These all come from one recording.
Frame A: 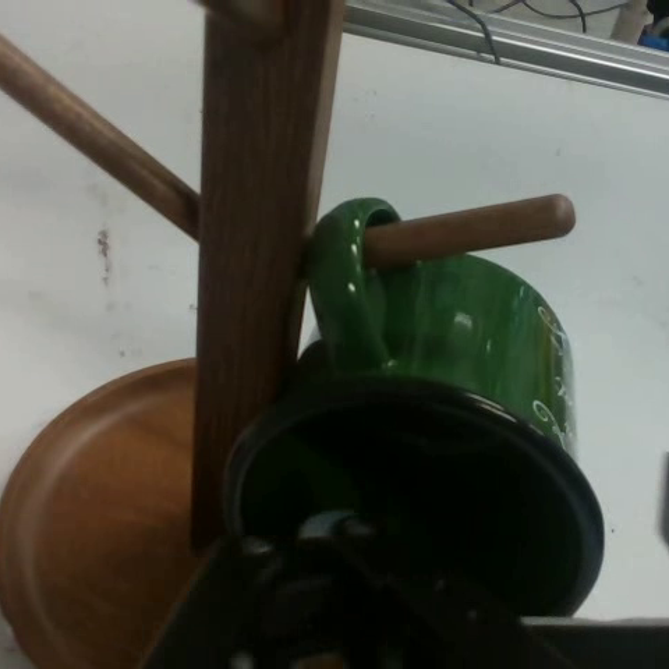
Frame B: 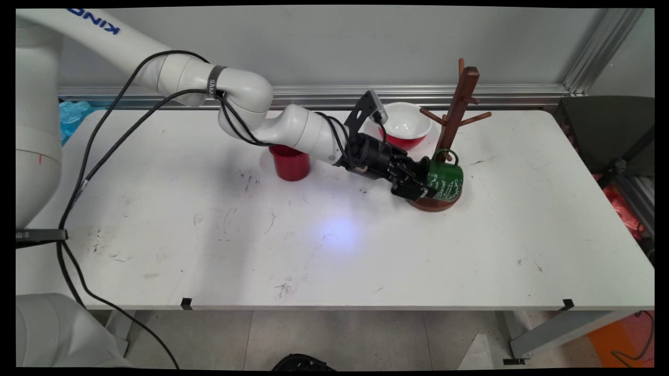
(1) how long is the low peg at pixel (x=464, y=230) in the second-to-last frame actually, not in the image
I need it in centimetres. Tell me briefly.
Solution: About 4.8 cm.
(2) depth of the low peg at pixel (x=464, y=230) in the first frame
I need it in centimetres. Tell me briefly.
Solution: Looks like 18.3 cm.
